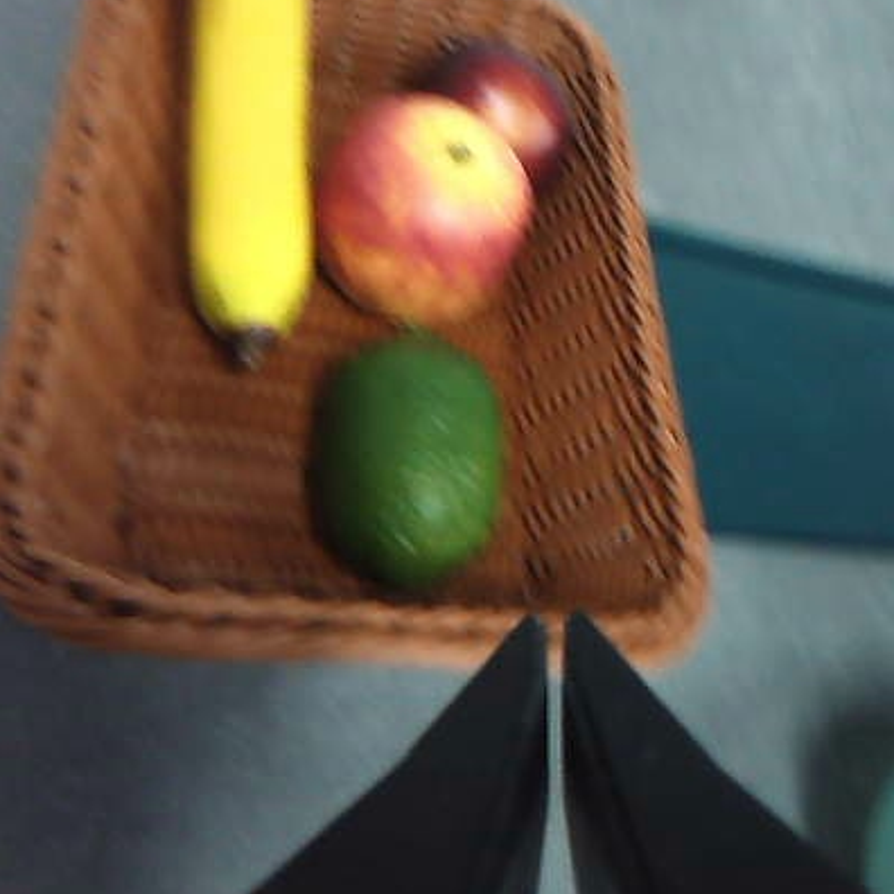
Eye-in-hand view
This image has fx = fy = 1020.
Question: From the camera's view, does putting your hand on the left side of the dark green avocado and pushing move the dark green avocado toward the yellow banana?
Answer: no

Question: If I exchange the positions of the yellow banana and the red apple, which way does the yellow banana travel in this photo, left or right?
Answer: right

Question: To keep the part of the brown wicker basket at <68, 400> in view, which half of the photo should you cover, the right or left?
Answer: right

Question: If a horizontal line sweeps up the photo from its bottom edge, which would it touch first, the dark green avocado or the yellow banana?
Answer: the dark green avocado

